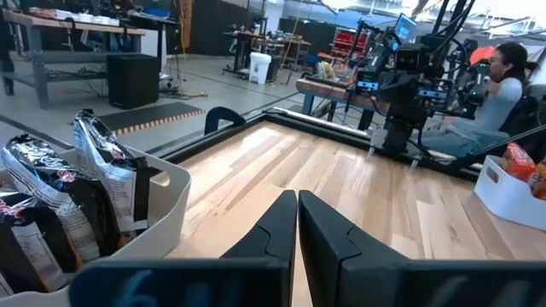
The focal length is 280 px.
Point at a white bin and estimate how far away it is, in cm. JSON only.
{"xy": [503, 192], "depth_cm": 50.4}
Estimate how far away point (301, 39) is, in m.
5.416
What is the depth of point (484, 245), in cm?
42.1
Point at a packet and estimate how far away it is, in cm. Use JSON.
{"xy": [108, 163], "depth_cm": 23.5}
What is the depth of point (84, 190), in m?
0.197
